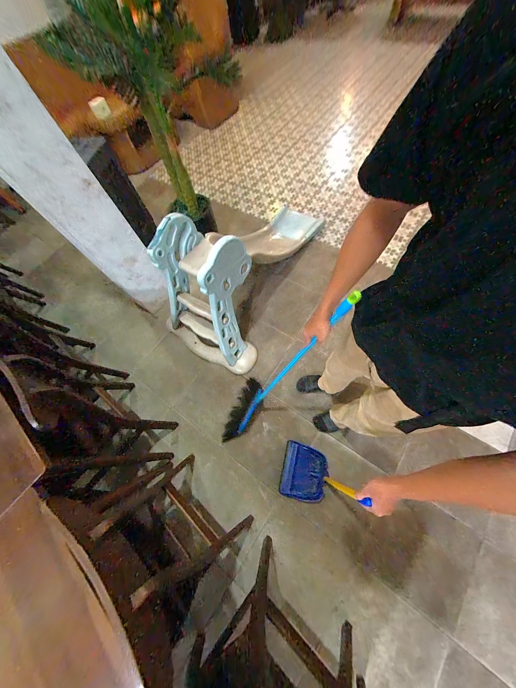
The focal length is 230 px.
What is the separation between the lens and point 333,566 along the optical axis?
1009 millimetres

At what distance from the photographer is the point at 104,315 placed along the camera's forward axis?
168.3 centimetres

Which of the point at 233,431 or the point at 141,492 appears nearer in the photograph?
the point at 141,492

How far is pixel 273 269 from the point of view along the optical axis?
164.6cm

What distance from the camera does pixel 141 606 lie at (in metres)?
0.791

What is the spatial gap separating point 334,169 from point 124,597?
10.172 ft

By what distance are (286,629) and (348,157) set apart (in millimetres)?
3212

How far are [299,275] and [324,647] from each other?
1.799m

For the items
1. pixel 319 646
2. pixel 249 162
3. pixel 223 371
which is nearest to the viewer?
pixel 319 646

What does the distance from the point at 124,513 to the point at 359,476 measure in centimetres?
109.4

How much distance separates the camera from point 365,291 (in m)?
0.507

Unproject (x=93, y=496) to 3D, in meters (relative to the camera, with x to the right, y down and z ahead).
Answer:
(-0.709, 0.661, 0.986)

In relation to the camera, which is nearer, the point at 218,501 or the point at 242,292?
the point at 218,501

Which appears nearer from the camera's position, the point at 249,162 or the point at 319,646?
the point at 319,646

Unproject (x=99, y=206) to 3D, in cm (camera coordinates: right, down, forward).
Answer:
(-77.2, -66.8, 111.1)

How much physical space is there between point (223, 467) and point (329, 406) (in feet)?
2.162

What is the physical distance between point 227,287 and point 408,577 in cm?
152.5

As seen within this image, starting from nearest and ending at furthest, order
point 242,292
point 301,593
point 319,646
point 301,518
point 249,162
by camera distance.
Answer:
point 319,646 → point 301,593 → point 301,518 → point 242,292 → point 249,162

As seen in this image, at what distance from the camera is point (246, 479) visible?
1.167 metres

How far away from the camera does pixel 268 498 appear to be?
1137 mm

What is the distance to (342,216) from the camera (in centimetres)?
187.9

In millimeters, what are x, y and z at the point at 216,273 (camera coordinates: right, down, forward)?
(-190, -318, 1032)

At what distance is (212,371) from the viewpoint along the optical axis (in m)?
1.447
